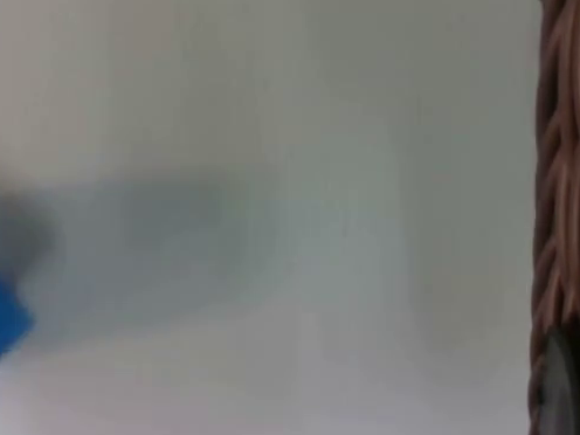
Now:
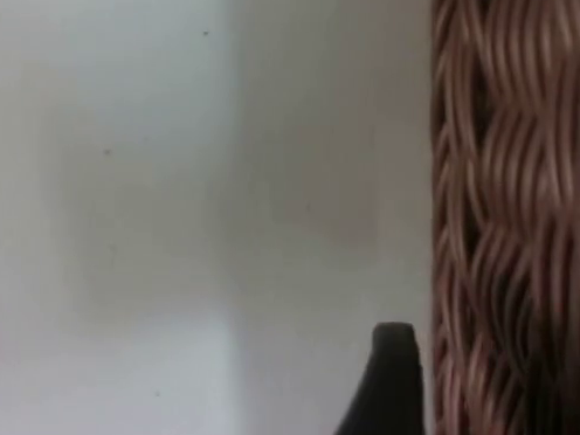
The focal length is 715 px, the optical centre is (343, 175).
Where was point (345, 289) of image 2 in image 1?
[378, 69]
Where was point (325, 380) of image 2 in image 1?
[361, 132]
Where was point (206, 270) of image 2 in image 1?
[292, 30]
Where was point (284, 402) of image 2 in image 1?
[334, 139]
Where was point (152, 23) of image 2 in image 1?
out of view
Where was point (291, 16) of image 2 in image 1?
out of view
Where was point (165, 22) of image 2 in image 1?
out of view
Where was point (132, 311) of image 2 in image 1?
[246, 45]
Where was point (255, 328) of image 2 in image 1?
[319, 80]
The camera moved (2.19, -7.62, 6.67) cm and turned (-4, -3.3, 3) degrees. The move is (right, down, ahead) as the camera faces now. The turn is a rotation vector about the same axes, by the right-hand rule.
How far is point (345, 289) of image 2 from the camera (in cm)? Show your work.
In image 1: (378, 69)
Lens distortion: small
With the camera's turn undone = (378, 69) rotated by (4, 3.3, -3) degrees = (413, 14)
Disparity in y = 14 − 289 = -275 px
Pixels from centre = 14 − 175 = -161 px
Depth = (focal length × move down − pixels from centre × move ahead) / disparity = (715 × (-7.62) − (-161) × 6.67) / (-275) = (-5448.3 − (-1073.87)) / (-275) = -4374.43 / (-275) = 15.9 cm
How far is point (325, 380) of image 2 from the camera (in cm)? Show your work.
In image 1: (361, 132)
Lens distortion: small
With the camera's turn undone = (361, 132) rotated by (4, 3.3, -3) degrees = (399, 79)
Disparity in y = 79 − 380 = -301 px
Pixels from centre = 79 − 175 = -96 px
Depth = (focal length × move down − pixels from centre × move ahead) / disparity = (715 × (-7.62) − (-96) × 6.67) / (-301) = (-5448.3 − (-640.32)) / (-301) = -4807.98 / (-301) = 16.0 cm
